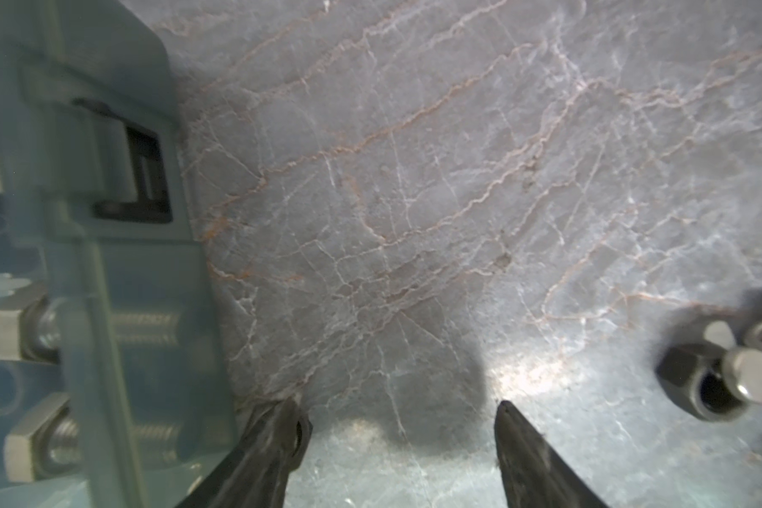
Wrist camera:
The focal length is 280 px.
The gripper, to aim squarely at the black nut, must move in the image up.
